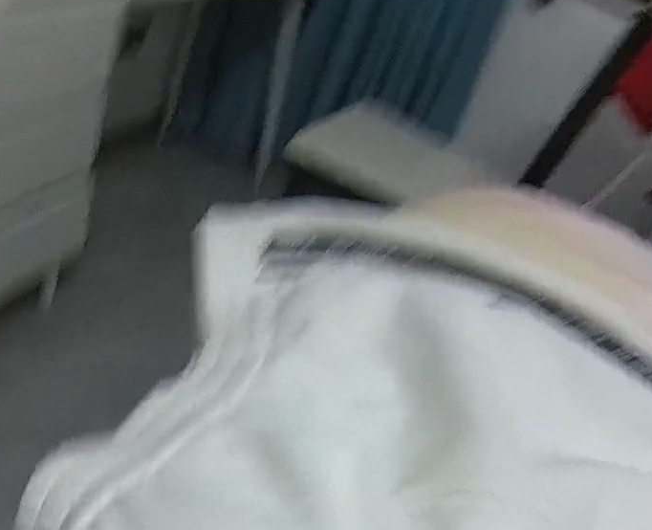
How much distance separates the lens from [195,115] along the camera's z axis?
2302 mm

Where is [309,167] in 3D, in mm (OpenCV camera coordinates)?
(-32, -191, 1387)

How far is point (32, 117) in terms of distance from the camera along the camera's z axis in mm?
1109

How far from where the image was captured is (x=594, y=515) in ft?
1.131

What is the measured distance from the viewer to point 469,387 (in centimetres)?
40.1

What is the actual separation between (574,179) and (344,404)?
1.650 meters

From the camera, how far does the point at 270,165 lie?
223.4cm

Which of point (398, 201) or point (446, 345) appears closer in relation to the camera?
point (446, 345)

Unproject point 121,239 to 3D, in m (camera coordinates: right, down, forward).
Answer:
(-0.501, -0.076, 1.724)

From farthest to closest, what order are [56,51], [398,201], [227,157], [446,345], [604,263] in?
[227,157] > [398,201] > [56,51] > [604,263] > [446,345]

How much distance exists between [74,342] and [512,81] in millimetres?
1391

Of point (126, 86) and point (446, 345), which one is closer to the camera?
point (446, 345)

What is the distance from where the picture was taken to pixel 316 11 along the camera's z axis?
208.0 centimetres

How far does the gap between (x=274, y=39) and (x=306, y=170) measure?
0.884 metres

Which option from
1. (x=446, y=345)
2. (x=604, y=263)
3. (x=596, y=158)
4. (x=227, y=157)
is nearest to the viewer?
(x=446, y=345)

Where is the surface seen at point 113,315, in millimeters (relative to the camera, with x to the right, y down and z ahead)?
(-453, 95, 1479)

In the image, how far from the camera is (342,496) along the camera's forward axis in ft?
1.022

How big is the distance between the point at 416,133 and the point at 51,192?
0.825 metres

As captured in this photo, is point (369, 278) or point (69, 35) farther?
point (69, 35)

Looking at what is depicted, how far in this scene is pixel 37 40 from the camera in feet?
3.384

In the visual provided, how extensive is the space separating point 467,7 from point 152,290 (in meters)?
1.156

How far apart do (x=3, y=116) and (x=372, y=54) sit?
1.267 meters

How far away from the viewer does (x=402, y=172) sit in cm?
142.6
